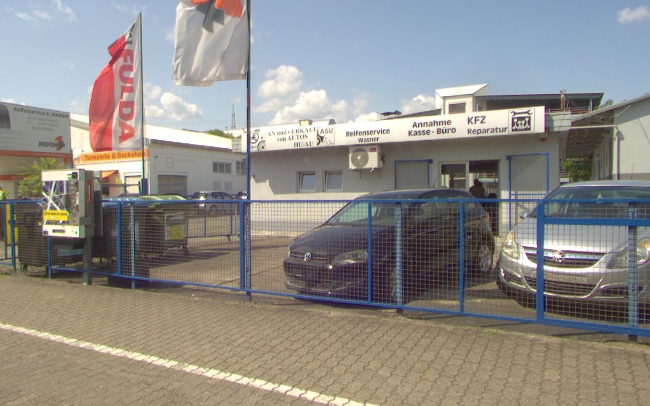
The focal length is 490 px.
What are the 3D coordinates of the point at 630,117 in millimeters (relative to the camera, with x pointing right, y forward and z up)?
(16851, 29638, 4564)

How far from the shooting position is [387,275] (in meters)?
6.07

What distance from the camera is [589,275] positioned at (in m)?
5.47

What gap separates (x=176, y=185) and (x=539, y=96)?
58.5 m

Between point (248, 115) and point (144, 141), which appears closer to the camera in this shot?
point (248, 115)

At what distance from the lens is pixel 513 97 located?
243ft

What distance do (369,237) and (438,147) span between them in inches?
374

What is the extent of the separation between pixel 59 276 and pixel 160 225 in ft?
8.61

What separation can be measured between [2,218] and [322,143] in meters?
9.21

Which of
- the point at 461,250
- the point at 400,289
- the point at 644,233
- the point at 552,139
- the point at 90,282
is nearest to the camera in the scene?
the point at 644,233

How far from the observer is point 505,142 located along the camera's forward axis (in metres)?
13.8

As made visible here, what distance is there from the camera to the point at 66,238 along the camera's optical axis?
730 cm

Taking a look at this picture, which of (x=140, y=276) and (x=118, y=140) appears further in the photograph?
(x=118, y=140)

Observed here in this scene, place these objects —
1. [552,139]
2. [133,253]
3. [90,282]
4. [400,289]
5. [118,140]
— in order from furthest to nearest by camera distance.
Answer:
[552,139], [118,140], [90,282], [133,253], [400,289]

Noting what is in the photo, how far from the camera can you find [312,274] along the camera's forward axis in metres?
6.27

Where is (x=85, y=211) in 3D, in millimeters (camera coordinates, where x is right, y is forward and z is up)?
(-3675, 7176, -131)

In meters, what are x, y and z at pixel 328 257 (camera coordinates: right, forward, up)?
(0.02, 6.22, -0.66)

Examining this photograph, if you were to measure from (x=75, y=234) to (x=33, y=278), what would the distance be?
1550 millimetres

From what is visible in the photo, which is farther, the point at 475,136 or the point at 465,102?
the point at 465,102

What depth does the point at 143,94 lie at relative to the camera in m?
12.7

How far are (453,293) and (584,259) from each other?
1.93m

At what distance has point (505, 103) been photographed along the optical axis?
7874cm

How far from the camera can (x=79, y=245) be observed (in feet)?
24.1
